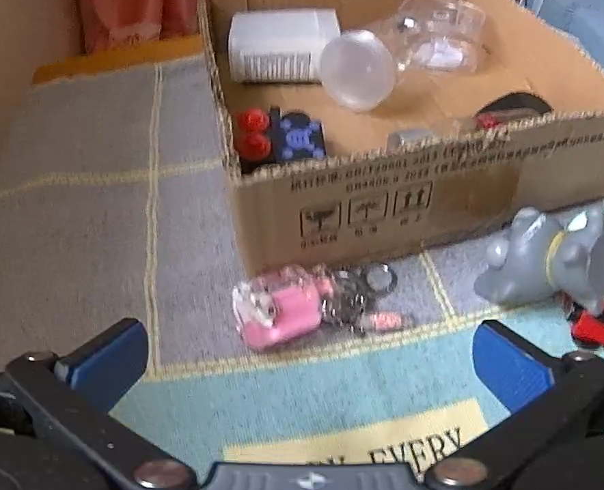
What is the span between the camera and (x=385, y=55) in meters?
0.307

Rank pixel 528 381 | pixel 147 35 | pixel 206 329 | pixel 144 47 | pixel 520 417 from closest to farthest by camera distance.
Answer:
pixel 520 417
pixel 528 381
pixel 206 329
pixel 144 47
pixel 147 35

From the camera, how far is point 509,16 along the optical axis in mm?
364

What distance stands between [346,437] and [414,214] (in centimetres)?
11.6

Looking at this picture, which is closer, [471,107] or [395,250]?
[395,250]

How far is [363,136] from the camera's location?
1.068ft

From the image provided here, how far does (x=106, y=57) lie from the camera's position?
442 mm

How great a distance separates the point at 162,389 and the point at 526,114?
25.6 centimetres

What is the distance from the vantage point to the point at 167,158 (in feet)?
1.119

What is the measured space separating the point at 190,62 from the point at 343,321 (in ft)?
0.953

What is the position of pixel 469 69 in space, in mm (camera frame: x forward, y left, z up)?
(382, -137, 141)

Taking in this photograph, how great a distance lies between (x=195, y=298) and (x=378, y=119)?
17.3 cm

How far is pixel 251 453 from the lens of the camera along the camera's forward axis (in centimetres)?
21.4

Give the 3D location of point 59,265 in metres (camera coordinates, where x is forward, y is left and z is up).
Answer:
(0.279, 0.144, -0.014)

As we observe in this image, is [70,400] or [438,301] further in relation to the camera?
[438,301]

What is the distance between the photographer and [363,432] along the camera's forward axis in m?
0.220

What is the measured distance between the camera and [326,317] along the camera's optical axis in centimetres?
25.2

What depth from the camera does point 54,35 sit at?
64.5 cm

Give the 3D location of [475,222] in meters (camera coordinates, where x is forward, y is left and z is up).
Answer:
(0.279, -0.099, 0.012)

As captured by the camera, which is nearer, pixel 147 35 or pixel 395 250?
pixel 395 250

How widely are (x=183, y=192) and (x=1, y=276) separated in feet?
0.425

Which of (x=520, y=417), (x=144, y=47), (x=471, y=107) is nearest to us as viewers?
(x=520, y=417)

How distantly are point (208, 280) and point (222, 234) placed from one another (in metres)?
0.034
